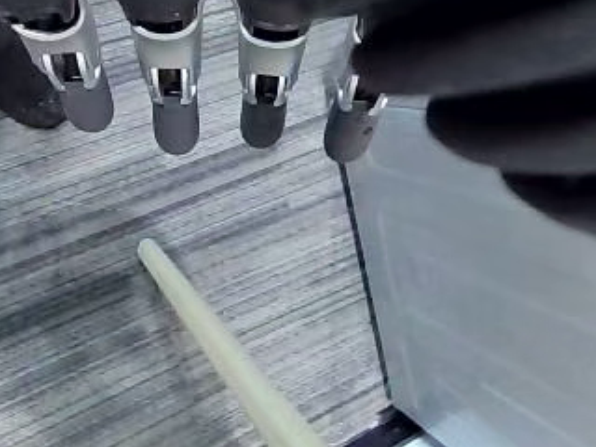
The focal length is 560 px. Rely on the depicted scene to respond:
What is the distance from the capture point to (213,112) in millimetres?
617

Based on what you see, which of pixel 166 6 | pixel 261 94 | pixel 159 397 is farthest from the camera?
pixel 159 397

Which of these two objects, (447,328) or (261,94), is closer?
(261,94)

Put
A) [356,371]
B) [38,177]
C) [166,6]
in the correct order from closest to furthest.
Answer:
[166,6] → [38,177] → [356,371]

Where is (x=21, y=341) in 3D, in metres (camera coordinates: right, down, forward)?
(-0.295, 0.125, 0.594)

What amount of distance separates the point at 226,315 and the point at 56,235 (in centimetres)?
22.3

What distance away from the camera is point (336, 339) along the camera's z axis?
775 mm

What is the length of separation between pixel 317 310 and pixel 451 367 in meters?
0.19

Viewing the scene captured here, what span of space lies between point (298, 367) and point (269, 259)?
16.3cm

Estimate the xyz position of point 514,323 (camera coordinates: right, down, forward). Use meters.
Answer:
(0.216, 0.099, 0.577)

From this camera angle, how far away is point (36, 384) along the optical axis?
0.61 meters

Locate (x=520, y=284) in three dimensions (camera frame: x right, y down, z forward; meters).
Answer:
(0.207, 0.056, 0.537)

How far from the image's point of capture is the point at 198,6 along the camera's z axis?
130 mm

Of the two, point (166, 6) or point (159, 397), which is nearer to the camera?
point (166, 6)

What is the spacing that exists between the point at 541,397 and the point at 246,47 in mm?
575

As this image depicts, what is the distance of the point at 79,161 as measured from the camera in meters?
0.57

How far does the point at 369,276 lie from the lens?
77.1 centimetres

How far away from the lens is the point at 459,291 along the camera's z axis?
2.119 feet

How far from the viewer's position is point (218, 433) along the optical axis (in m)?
0.73

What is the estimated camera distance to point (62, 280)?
59.6 centimetres

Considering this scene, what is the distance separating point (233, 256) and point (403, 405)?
1.242 ft

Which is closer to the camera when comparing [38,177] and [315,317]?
[38,177]
